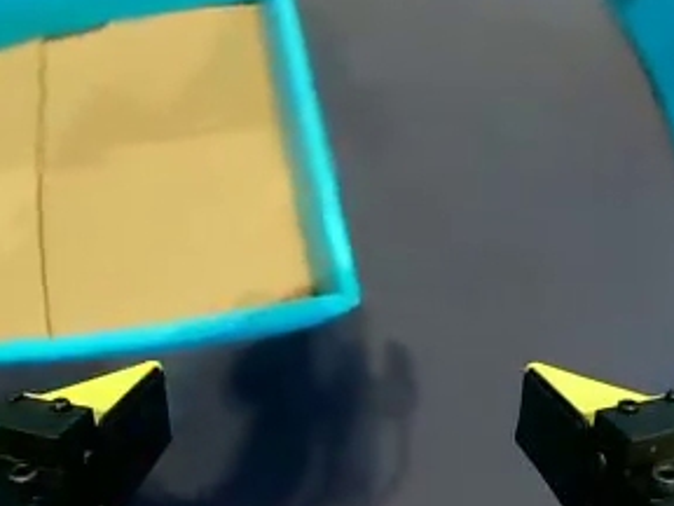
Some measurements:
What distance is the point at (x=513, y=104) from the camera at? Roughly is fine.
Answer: 42 centimetres.
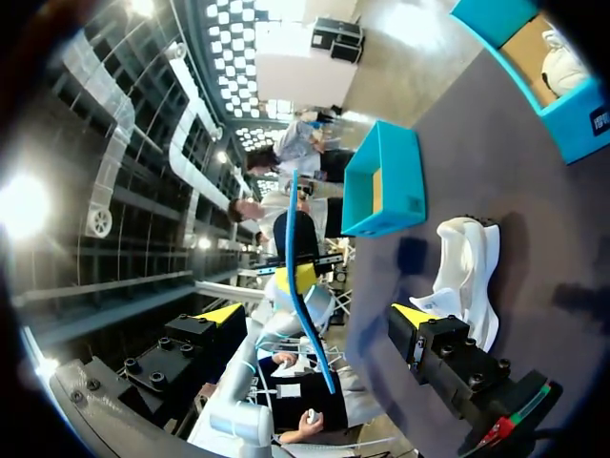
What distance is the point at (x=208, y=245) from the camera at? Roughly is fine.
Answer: 669 centimetres.
